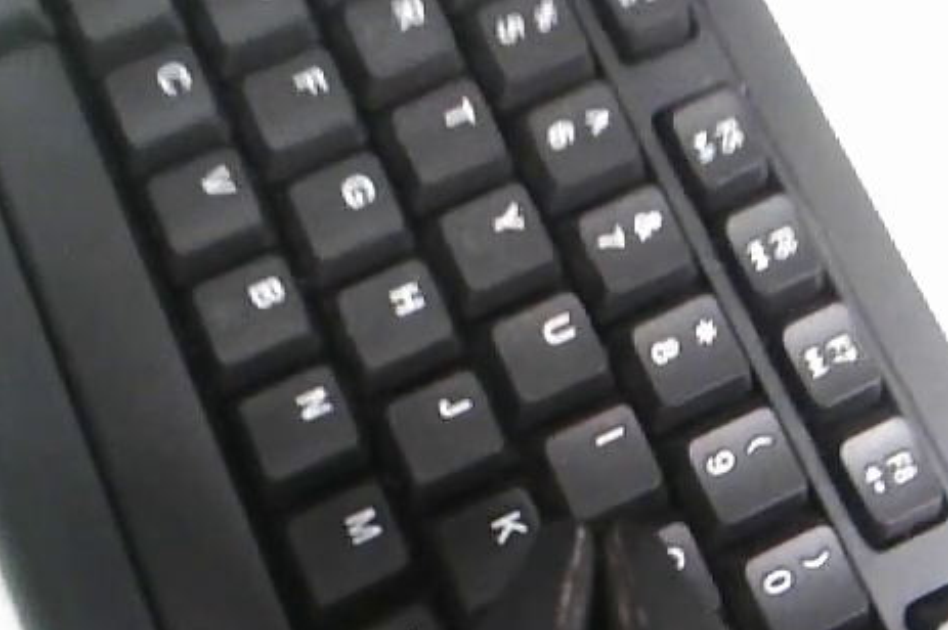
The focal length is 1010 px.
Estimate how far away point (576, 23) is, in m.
0.160
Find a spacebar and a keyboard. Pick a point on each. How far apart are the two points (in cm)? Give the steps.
Spacebar: at (201, 561), depth ≈ 14.5 cm
Keyboard: at (373, 244), depth ≈ 15.3 cm
Gap in the image plane ≈ 5.2 cm
Depth gap = 15.3 − 14.5 = 0.8 cm
Total distance = √(gap in the image plane² + depth gap²) = √(5.2² + 0.8²) = 5.3 cm
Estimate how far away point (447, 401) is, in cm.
14.9
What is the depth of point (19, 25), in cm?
16.0
